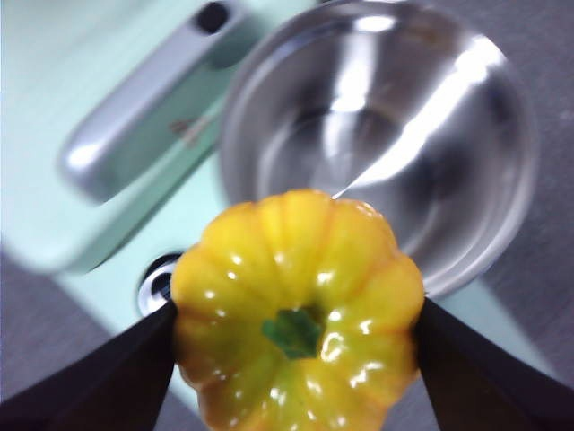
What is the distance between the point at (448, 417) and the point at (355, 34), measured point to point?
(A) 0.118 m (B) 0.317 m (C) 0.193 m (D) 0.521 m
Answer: (C)
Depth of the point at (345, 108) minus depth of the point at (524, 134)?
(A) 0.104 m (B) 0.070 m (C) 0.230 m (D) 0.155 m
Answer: (B)
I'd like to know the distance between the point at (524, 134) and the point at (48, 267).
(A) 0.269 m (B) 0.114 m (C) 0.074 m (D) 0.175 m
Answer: (A)
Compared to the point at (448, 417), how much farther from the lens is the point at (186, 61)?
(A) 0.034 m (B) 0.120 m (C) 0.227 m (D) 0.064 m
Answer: (B)
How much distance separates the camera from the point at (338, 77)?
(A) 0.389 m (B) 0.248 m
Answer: (B)
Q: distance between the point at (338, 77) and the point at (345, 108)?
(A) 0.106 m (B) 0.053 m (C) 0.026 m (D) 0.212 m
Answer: (C)
